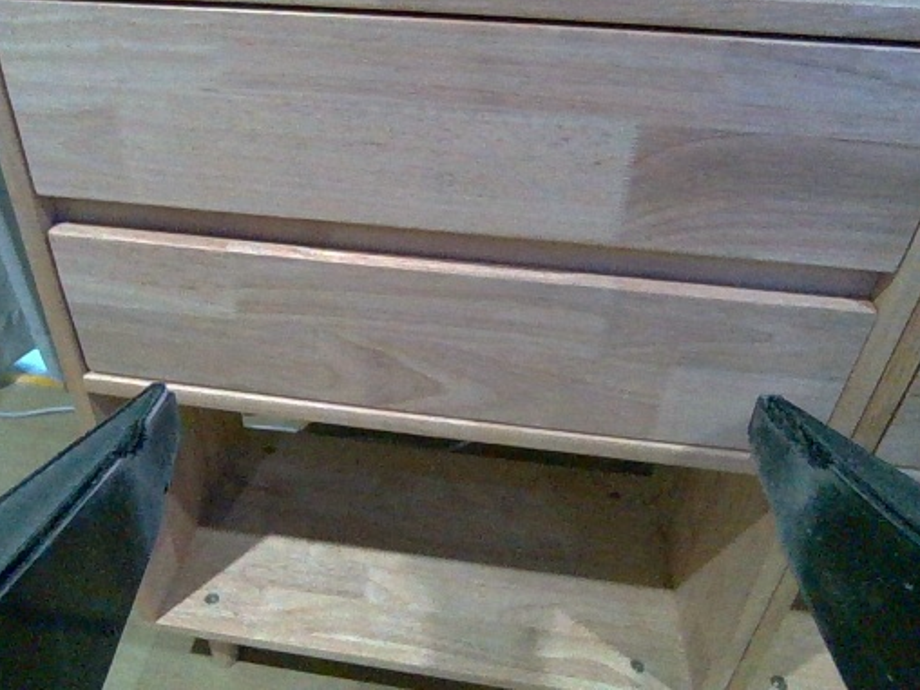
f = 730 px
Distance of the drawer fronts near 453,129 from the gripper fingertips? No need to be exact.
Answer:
The gap is 13in.
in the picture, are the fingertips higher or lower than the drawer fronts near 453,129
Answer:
The fingertips are lower in the picture.
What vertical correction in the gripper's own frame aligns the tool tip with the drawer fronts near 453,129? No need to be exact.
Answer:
The gripper should go 3in down.
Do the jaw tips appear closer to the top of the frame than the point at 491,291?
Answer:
No.
